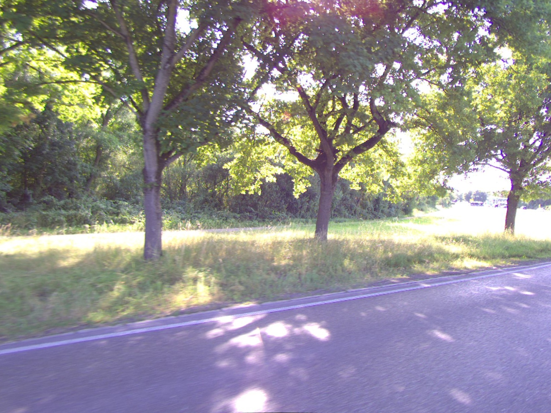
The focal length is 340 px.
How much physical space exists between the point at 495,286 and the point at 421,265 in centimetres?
247

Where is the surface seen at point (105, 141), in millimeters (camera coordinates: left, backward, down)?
(12613, -25334, -4620)

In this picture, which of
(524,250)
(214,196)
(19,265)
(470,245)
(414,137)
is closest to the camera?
(19,265)

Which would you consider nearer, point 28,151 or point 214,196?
point 28,151

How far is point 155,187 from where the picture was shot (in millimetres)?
8849

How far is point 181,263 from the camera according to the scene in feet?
26.3

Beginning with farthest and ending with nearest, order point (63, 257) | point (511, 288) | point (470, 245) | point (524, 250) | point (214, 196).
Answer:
point (214, 196)
point (470, 245)
point (524, 250)
point (63, 257)
point (511, 288)

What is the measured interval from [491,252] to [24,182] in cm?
2726

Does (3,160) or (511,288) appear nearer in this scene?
(511,288)

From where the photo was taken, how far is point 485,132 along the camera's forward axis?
725 inches

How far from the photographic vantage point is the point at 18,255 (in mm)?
8314

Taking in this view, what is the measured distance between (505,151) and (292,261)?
16.4m

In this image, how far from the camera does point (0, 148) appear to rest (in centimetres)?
1773

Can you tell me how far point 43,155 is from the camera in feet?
67.3

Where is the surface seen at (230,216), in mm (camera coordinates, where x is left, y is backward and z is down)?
(3537, -26716, 779)

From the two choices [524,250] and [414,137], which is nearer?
[524,250]

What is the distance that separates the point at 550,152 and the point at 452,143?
969 centimetres

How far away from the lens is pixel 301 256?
9.34 m

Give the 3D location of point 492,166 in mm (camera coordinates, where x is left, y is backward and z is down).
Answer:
(-14369, -22229, -2567)

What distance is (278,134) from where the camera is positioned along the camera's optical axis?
15.2 meters

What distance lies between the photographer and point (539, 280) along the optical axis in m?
7.47

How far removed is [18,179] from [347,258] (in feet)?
83.7

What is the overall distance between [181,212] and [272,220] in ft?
27.8
